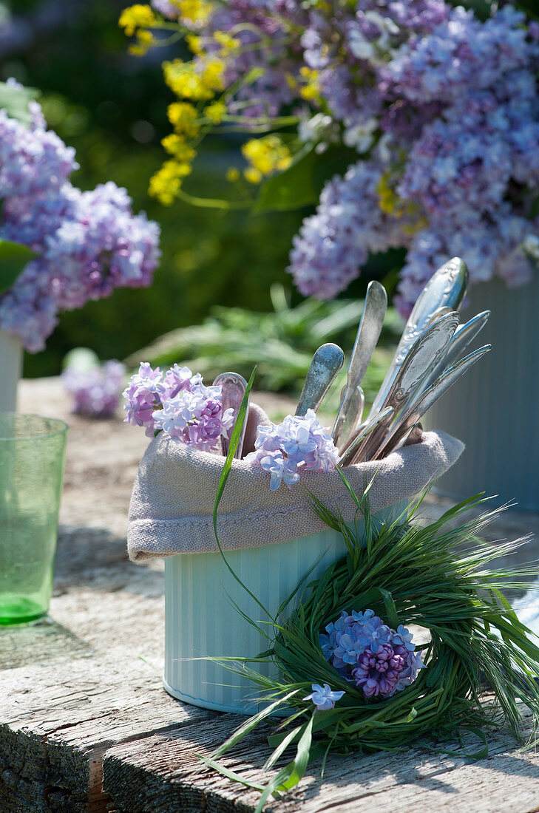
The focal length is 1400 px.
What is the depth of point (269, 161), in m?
1.231
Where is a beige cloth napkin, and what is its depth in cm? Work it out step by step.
Location: (252, 497)
Opposite edges: (130, 511), (457, 457)
Size in the image = √((457 - 130)² + (511 - 457)²) = 331 px
Actual size ≈ 17.2 cm
Depth = focal length × actual size / size in the image = 1400 × 17.2 / 331 = 72.7 cm
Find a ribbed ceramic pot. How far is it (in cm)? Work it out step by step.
Location: (223, 623)
Opposite edges: (165, 688), (399, 502)
Size in the image = √((399 - 165)² + (688 - 502)²) = 299 px
Actual size ≈ 15.8 cm
Depth = focal length × actual size / size in the image = 1400 × 15.8 / 299 = 74.0 cm
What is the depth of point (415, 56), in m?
0.987
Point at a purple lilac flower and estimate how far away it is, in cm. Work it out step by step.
Location: (344, 233)
Opposite edges: (304, 294), (381, 165)
Size in the image = √((381 - 304)² + (294 - 165)²) = 150 px
Actual size ≈ 12.0 cm
Depth = focal length × actual size / size in the image = 1400 × 12.0 / 150 = 112.0 cm
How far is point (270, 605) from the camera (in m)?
0.727
